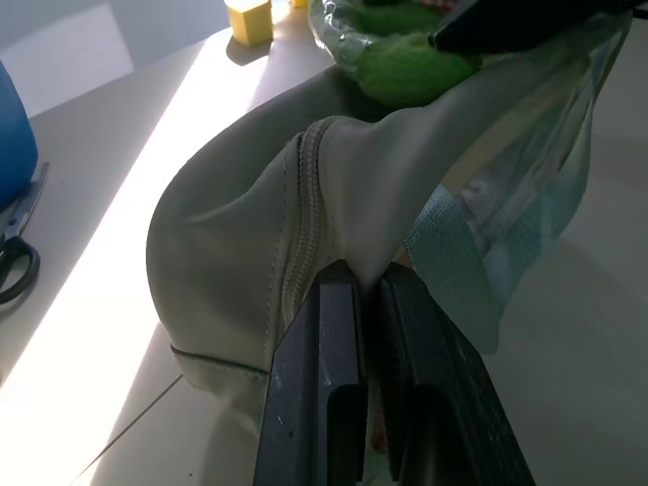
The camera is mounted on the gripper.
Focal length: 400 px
viewer distance to the spot at column 107, row 446 - 20.6 cm
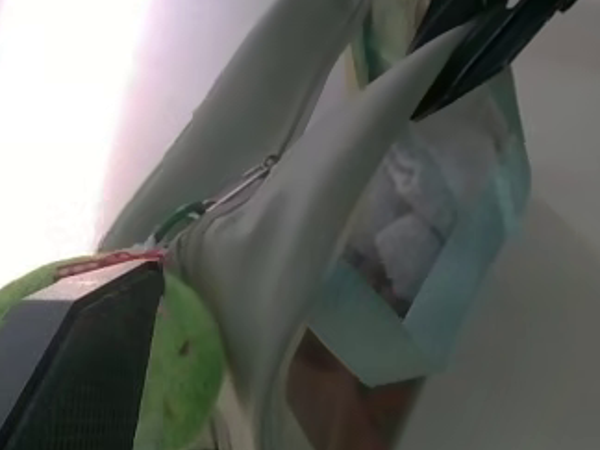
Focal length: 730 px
viewer distance to the spot at column 386, row 141 - 22.2 cm
